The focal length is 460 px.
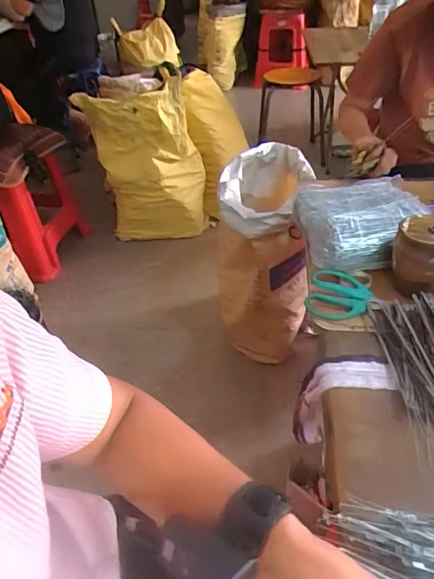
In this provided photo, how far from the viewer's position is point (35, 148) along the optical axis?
152.1 cm

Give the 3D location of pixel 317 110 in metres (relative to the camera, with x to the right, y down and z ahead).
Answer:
(0.505, -0.903, 2.320)

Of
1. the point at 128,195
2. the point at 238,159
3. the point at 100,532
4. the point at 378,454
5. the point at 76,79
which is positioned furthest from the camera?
the point at 76,79

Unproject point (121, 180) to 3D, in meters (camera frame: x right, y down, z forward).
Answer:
(-0.356, -0.407, 1.715)

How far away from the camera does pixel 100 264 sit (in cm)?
188.8

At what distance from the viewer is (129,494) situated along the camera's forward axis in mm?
373

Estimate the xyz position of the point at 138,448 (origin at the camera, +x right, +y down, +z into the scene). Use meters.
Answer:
(-0.062, 0.126, 0.366)

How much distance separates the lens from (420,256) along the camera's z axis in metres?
0.666

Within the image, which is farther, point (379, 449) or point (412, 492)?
point (379, 449)

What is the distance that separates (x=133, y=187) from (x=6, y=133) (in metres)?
0.452

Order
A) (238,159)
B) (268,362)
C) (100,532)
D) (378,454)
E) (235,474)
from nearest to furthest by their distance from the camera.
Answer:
(235,474), (100,532), (378,454), (238,159), (268,362)

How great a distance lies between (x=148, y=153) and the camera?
5.299 ft

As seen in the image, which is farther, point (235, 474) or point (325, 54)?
point (325, 54)

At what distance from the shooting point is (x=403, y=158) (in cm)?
111.1

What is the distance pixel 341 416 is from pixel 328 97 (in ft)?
7.428

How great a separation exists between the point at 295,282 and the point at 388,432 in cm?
82.0

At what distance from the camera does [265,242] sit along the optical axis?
119.7 cm

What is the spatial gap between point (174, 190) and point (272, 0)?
150.9cm

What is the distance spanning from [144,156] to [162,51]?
77.4 centimetres

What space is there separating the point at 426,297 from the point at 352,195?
26.2 cm

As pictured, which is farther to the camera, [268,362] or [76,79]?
[76,79]

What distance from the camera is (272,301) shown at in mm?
1309

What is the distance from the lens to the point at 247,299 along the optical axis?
134.6cm
